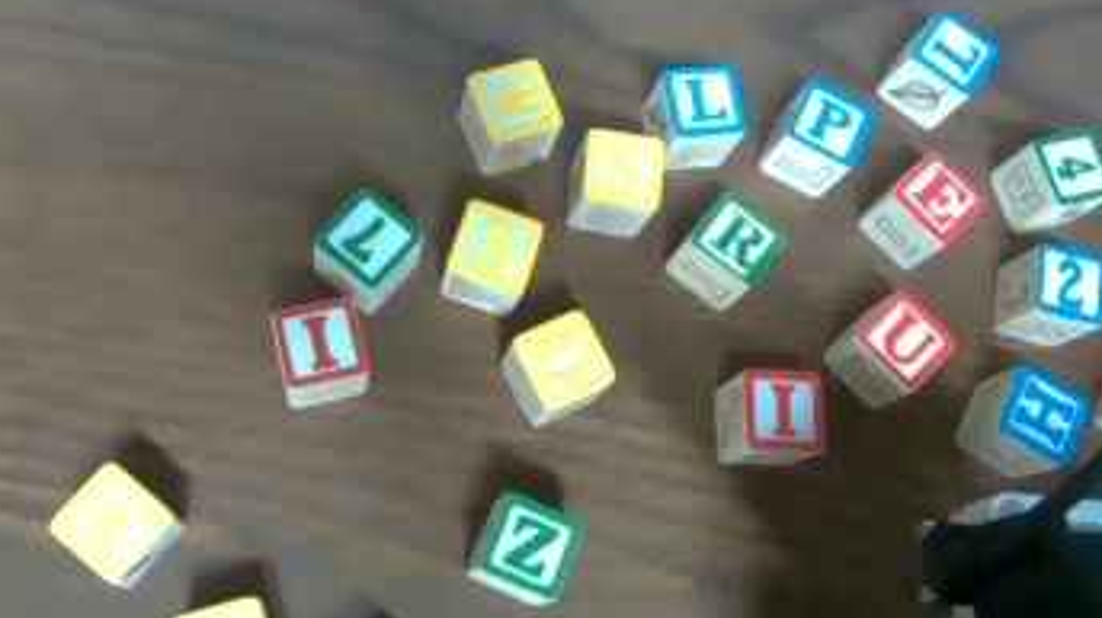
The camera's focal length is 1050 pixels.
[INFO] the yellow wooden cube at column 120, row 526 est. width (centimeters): 3
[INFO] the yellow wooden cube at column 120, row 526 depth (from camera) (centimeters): 35
